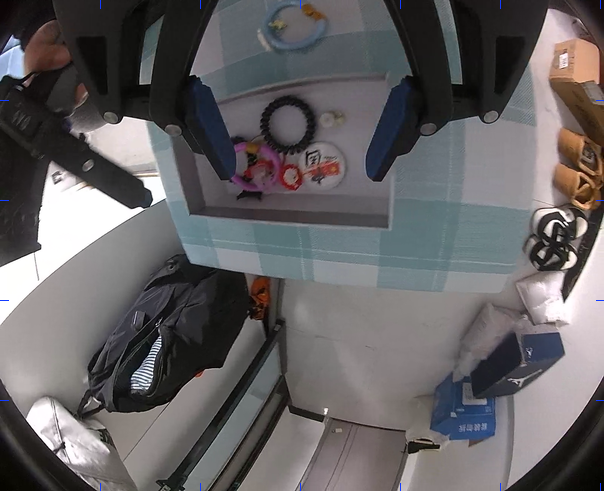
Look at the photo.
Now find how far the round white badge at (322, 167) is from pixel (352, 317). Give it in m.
About 0.825 meters.
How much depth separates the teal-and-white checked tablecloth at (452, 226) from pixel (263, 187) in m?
About 0.038 meters.
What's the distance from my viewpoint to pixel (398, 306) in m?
About 0.778 meters.
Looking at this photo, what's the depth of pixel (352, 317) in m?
About 0.891 meters.
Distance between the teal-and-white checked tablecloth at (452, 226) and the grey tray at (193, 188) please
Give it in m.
About 0.245 meters.
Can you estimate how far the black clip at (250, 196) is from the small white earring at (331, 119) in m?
About 0.105 meters.
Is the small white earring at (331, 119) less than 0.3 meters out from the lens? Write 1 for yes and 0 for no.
1
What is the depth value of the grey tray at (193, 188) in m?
About 0.207 meters.
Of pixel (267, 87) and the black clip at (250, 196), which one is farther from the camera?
The black clip at (250, 196).
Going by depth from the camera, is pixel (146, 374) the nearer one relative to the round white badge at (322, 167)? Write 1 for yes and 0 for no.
0
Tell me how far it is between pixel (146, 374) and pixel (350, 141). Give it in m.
About 0.448 meters.
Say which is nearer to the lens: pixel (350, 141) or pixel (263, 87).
Pixel (263, 87).
